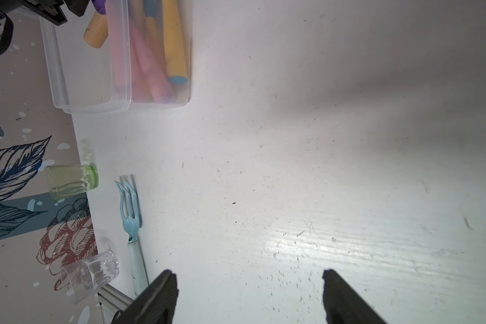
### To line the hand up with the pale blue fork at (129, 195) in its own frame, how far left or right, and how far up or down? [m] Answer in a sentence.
Move the gripper 0.237 meters left and 0.128 meters down.

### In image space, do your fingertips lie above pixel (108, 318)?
Yes.

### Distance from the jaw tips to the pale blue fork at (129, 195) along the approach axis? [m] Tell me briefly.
Around 0.260 meters to go.

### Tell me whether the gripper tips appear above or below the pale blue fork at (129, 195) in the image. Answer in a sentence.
In the image, the gripper tips are below the pale blue fork at (129, 195).

